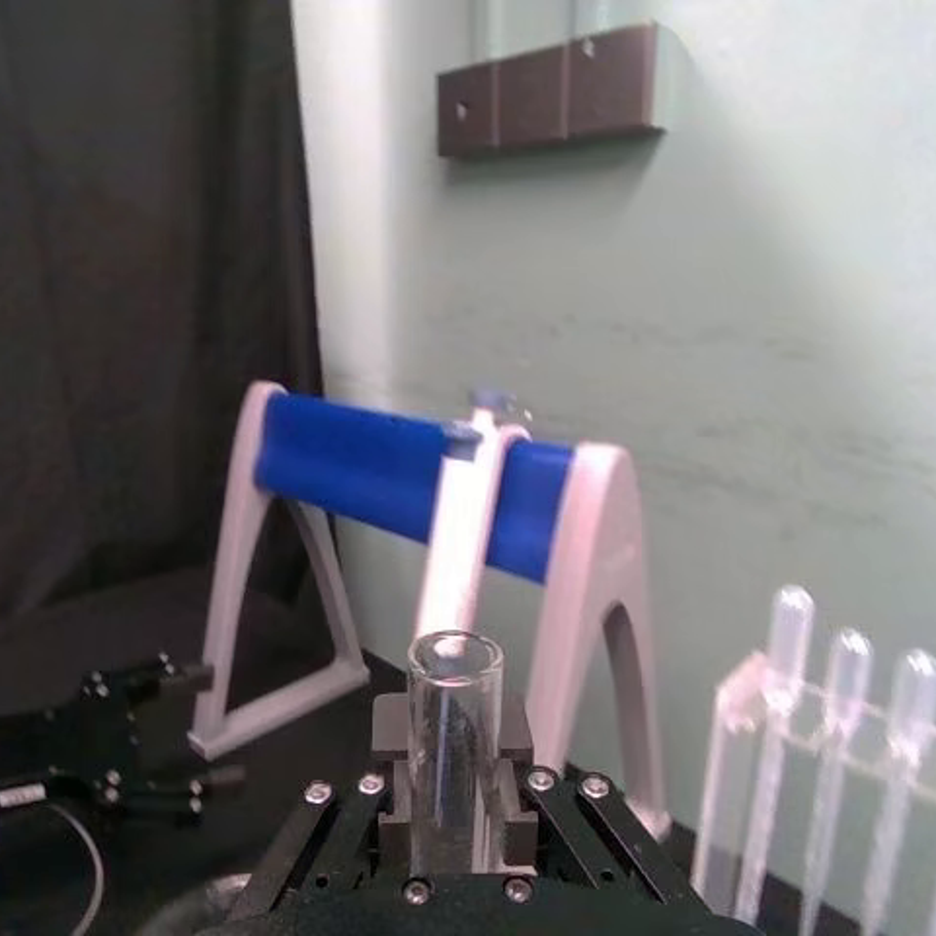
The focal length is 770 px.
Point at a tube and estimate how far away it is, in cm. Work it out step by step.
Position in the image: (455, 751)
Endpoints: (408, 756), (498, 756)
Span in pixels = 498 - 408 = 90 px
Actual span: about 1.6 cm
Distance from the camera = focal length * actual span / span in pixels = 770 * 1.6 / 90 = 13.7 cm
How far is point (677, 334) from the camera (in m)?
0.747
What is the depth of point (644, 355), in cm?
77.8
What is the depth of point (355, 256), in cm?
105.3
